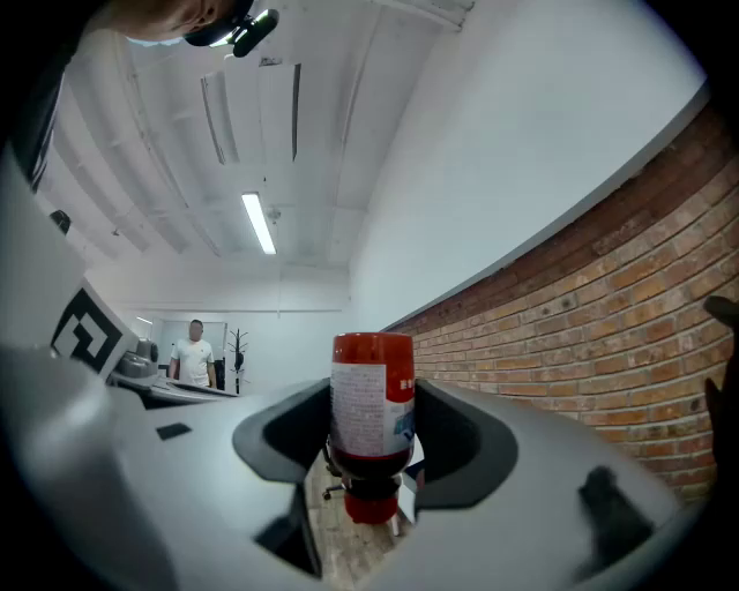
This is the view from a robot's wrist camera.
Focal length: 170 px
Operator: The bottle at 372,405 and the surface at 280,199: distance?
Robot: 2.82 metres or so.
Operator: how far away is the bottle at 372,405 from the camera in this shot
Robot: Roughly 0.08 metres.
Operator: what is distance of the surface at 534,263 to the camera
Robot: Looks like 0.53 metres.
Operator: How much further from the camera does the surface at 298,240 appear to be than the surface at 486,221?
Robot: Depth difference is 2.38 metres.
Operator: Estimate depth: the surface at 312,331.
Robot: Its depth is about 3.19 metres.
